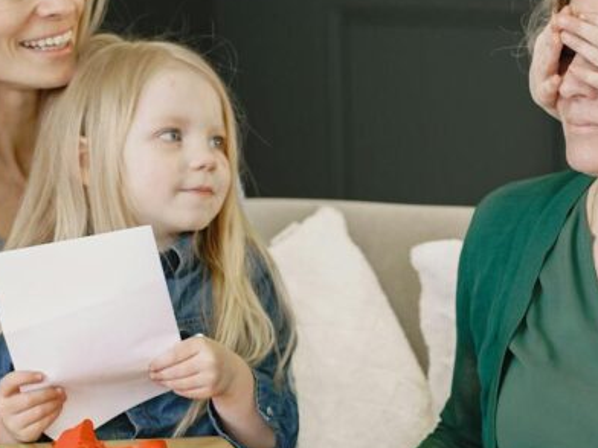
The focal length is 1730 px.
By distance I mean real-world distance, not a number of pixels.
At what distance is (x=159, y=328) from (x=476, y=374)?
15.6 inches

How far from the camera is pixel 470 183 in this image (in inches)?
182

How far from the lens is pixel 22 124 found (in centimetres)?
209

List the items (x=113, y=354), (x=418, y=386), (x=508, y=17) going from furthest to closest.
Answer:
1. (x=508, y=17)
2. (x=418, y=386)
3. (x=113, y=354)

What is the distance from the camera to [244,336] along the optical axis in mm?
1859

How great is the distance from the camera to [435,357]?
2120 mm

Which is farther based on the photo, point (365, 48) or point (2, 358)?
point (365, 48)

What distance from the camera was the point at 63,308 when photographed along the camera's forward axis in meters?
1.68

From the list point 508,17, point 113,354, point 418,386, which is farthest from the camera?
point 508,17

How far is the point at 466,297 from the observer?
6.23ft

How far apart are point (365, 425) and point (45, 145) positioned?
0.52 m

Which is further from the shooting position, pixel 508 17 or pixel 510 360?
pixel 508 17

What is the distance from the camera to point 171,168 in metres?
1.84

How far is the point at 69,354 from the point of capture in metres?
1.69

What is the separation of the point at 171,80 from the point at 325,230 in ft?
1.53

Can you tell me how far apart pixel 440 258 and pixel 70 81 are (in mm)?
493

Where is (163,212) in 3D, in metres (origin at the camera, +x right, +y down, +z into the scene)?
(-0.14, -0.01, 1.84)

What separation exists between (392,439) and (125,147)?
0.51m

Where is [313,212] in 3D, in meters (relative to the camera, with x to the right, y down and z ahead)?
(0.02, -0.02, 2.35)

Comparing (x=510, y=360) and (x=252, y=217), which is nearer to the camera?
(x=510, y=360)

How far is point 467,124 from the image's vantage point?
4.59 m

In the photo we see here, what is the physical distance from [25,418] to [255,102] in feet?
10.5

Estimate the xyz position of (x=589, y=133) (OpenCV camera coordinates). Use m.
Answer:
(0.29, -0.09, 1.69)
